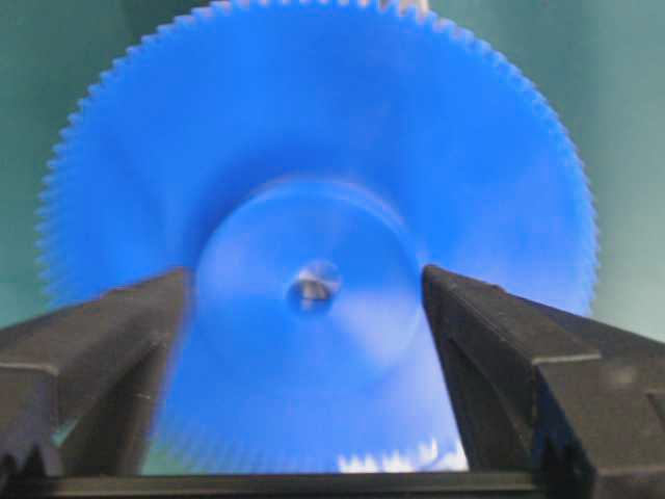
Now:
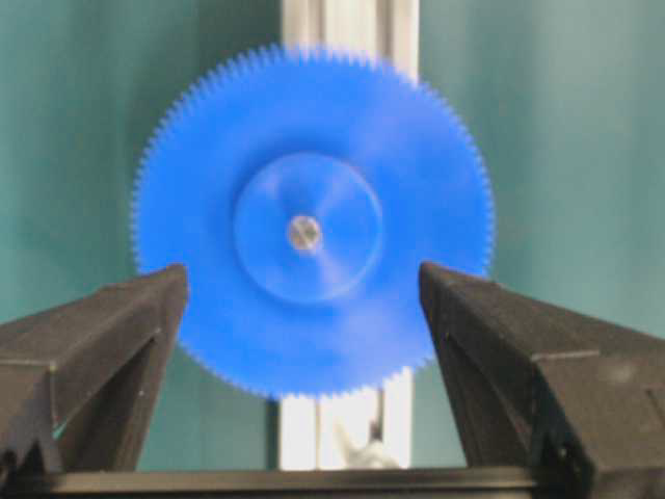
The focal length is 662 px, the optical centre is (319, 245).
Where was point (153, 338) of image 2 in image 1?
on the gripper
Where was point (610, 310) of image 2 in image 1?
out of view
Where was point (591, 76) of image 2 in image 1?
out of view
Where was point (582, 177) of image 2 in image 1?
out of view
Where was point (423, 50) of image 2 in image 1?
out of view
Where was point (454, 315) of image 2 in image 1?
on the gripper
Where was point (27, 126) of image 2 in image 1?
out of view
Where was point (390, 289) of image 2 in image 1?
hidden
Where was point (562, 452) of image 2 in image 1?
on the gripper
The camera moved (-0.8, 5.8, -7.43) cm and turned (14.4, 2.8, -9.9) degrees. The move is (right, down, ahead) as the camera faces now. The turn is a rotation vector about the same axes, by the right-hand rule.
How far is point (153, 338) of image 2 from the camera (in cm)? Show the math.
In image 1: it moves with the camera, so can't triangulate
Depth ≈ 14.3 cm
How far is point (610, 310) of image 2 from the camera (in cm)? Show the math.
In image 1: out of view, so can't triangulate
Depth ≈ 33.2 cm
